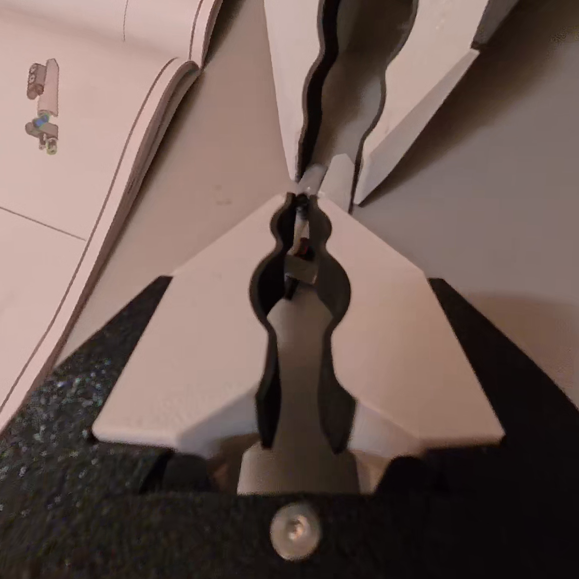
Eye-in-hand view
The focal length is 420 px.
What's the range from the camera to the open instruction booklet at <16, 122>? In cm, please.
Around 17.3 centimetres.
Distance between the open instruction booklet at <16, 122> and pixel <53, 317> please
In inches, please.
Around 3.3 inches.
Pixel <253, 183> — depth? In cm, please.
Around 17.0 centimetres.
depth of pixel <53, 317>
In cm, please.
Around 16.6 centimetres.
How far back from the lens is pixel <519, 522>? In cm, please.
Around 5.8 centimetres.
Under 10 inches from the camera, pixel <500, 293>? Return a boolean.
True
